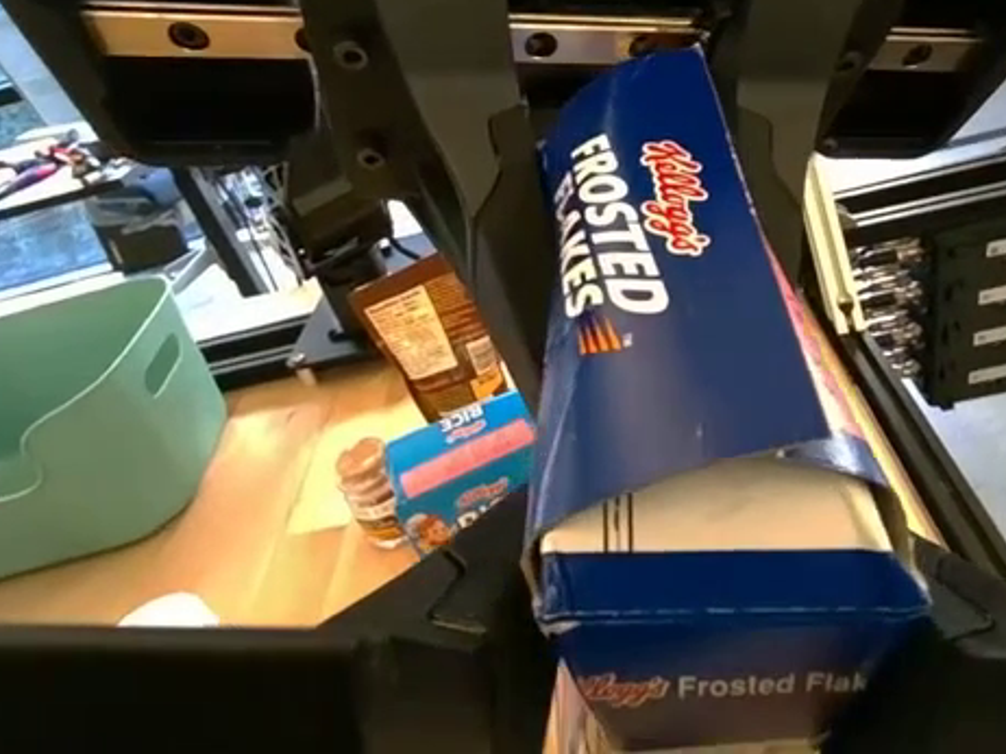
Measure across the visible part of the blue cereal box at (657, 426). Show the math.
Actual size ≈ 3.1 cm
Edge pixels: (531, 474), (823, 364)
Size in the image = √((823 − 531)² + (474 − 364)²) = 312 px
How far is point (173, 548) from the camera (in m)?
0.472
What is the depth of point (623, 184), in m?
0.090
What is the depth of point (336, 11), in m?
0.110
